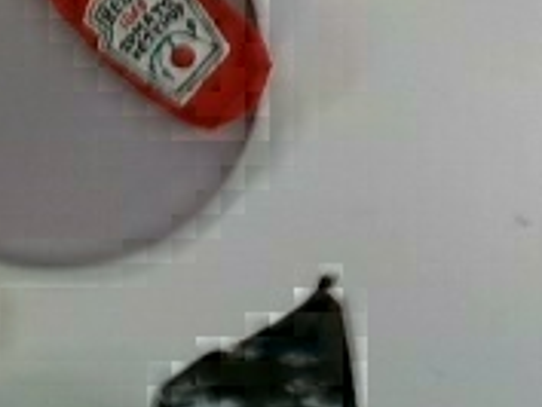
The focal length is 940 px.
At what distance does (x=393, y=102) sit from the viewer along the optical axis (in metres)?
0.630

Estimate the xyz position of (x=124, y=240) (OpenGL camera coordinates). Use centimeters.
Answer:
(-9.6, -2.4, -62.2)

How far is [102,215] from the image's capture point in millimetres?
621

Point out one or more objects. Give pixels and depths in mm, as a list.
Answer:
- ketchup bottle [114,13]: 532 mm
- grey-lilac plate [1,166]: 618 mm

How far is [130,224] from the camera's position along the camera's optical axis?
62.1 centimetres

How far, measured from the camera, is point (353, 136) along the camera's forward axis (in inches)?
24.84

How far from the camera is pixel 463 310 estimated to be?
2.094 ft

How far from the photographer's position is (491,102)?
63.1 centimetres

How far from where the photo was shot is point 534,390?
64.5cm

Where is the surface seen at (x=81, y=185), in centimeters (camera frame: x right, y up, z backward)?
(-12.4, 1.2, -62.0)

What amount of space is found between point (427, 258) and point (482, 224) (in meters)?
0.044

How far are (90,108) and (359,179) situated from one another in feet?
0.603

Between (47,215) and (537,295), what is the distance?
0.330 m

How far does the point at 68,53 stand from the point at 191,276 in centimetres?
16.8

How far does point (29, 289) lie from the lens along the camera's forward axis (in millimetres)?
639
